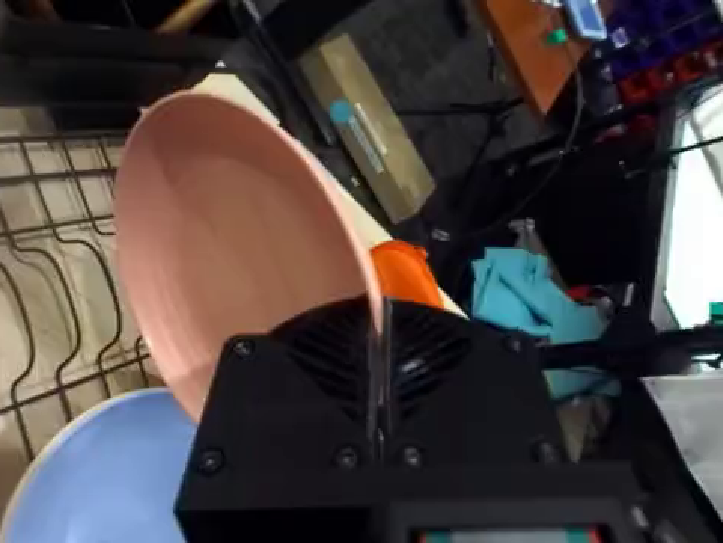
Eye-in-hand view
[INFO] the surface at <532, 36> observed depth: 140 cm
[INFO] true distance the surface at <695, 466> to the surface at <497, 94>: 212 cm
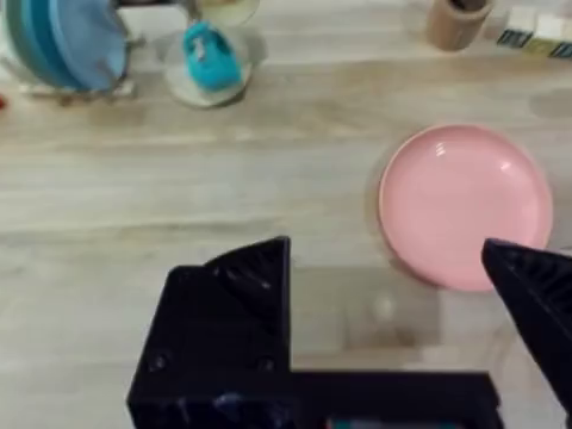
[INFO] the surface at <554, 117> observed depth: 49 cm
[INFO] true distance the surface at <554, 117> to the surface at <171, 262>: 46 cm
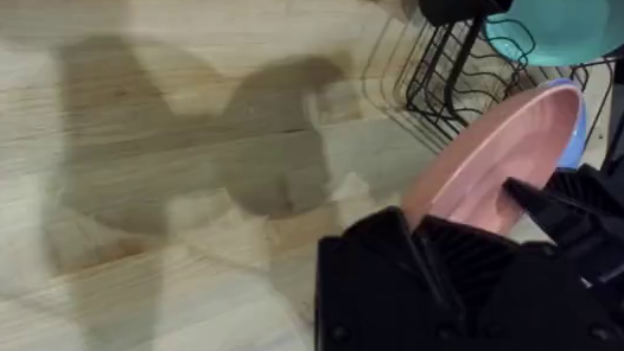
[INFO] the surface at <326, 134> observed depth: 50 cm
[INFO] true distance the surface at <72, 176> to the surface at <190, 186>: 10 cm
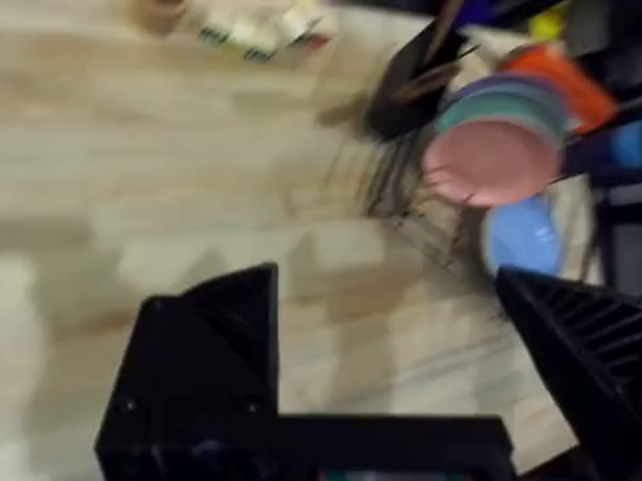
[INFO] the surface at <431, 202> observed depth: 77 cm
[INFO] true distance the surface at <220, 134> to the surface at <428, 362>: 44 cm
